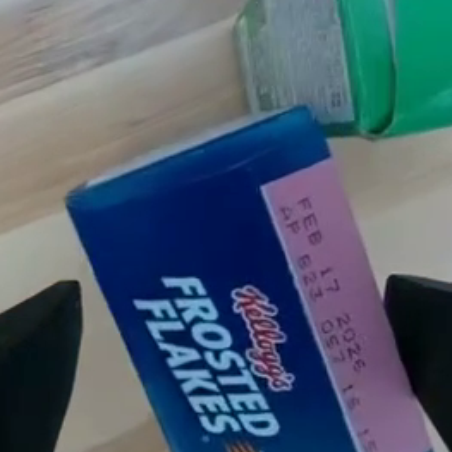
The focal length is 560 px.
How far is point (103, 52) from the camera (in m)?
0.180
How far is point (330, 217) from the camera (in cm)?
8.5
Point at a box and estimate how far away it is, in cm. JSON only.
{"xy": [219, 234], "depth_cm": 8.5}
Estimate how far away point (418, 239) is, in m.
0.201
